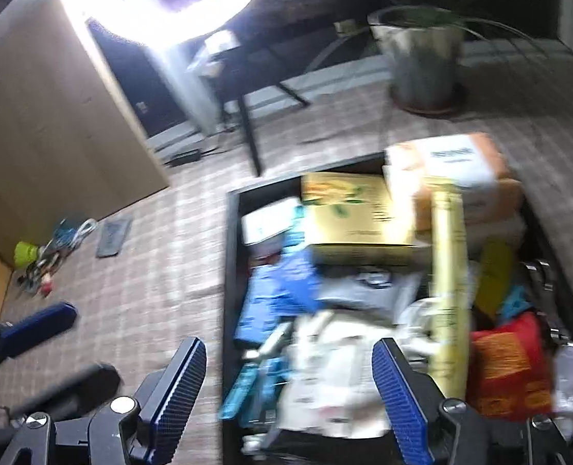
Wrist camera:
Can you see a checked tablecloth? No.
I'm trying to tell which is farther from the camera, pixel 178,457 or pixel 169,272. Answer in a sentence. Looking at pixel 178,457 and pixel 169,272, the one further back is pixel 169,272.
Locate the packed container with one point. 230,294
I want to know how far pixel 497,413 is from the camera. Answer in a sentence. The camera sees pixel 497,413 at a depth of 5.9 inches.
